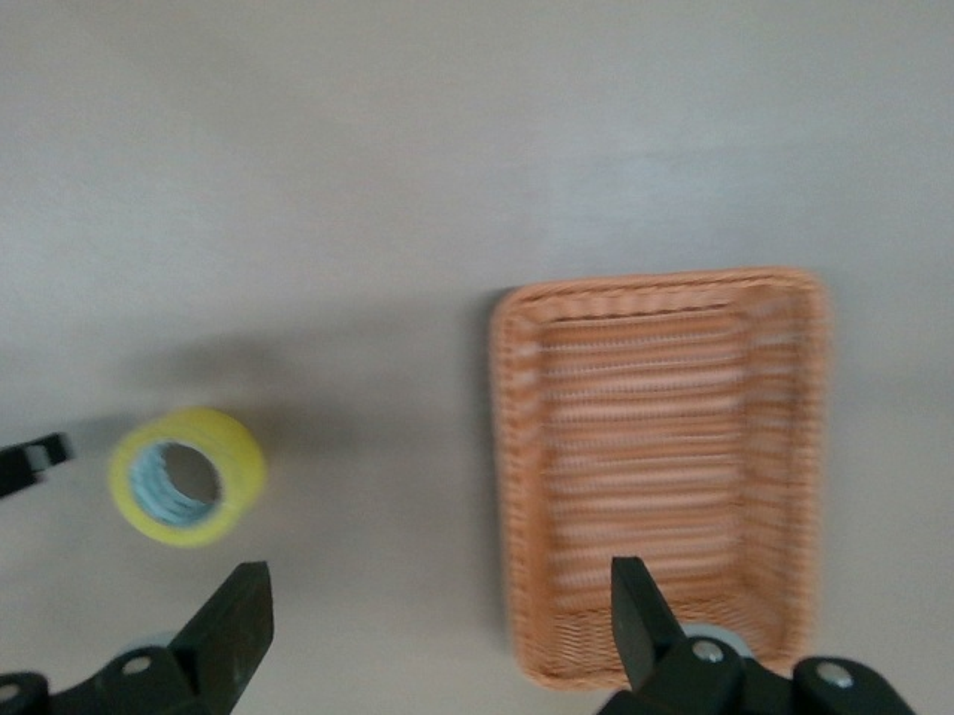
Input: From the fingertips, how far forward (along the gripper axis) is the basket near (x=515, y=492)? Use centimeters.
Output: 28.6 centimeters
Input: does the tool need to go right to center on the basket near (x=515, y=492)
Write 1 for yes and 0 for no.
Output: 1
Input: What's the depth of the tape near (x=225, y=505) in this frame? Use centimeters.
Output: 46.1 centimeters
Input: Can you confirm the tape near (x=225, y=505) lies to the right of the end effector? Write 1 for yes and 0 for no.
Output: 0
